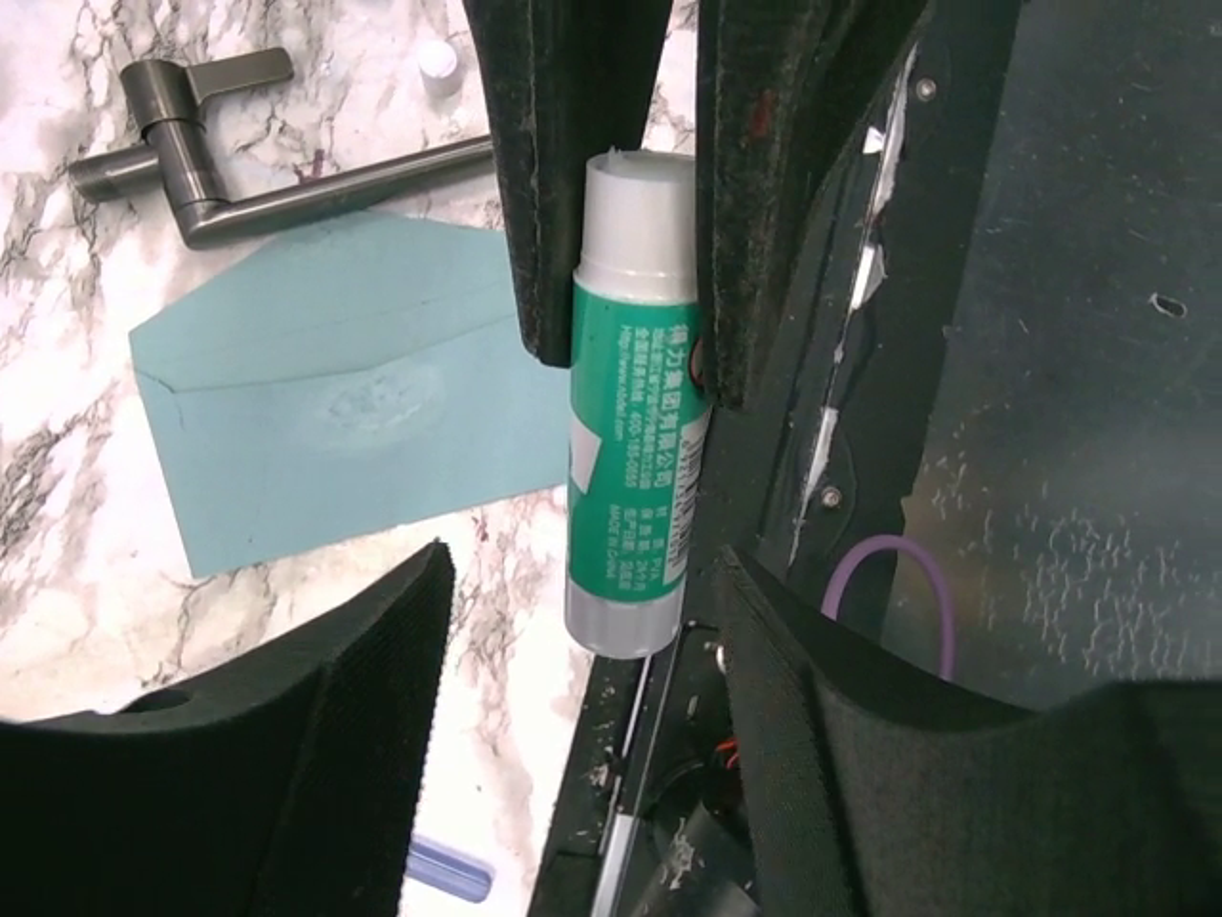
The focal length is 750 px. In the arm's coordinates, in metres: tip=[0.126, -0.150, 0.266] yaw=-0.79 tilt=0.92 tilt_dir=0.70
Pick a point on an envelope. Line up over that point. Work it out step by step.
Envelope: pixel (346, 386)
Where the gripper would land: (583, 562)
Gap right in the image ~ -0.106 m
Gap up in the image ~ 0.070 m
Image right, in the arm's axes = (cos(yaw), sin(yaw)) = (cos(-0.79), sin(-0.79)) = (0.704, -0.710)
Image up, in the arm's axes = (-sin(yaw), cos(yaw)) = (0.710, 0.704)
Move = gap right * image right + gap up * image up = -0.106 * (0.704, -0.710) + 0.070 * (0.710, 0.704) = (-0.025, 0.125) m
New position = tip + move = (0.126, -0.150) + (-0.025, 0.125) = (0.101, -0.025) m
Distance to move = sqrt((-0.025)**2 + 0.125**2) = 0.127 m
Lined up to begin with (within 0.02 m)? 0.127 >= 0.02, so no
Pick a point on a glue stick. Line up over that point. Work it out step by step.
Glue stick: pixel (638, 371)
Where the gripper would land: (583, 562)
Gap right in the image ~ 0.003 m
Gap up in the image ~ 0.028 m
Image right, in the arm's axes = (cos(yaw), sin(yaw)) = (cos(-0.79), sin(-0.79)) = (0.704, -0.710)
Image up, in the arm's axes = (-sin(yaw), cos(yaw)) = (0.710, 0.704)
Move = gap right * image right + gap up * image up = 0.003 * (0.704, -0.710) + 0.028 * (0.710, 0.704) = (0.022, 0.018) m
New position = tip + move = (0.126, -0.150) + (0.022, 0.018) = (0.148, -0.132) m
Distance to move = sqrt(0.022**2 + 0.018**2) = 0.028 m
Lined up to begin with (within 0.02 m)? 0.028 >= 0.02, so no
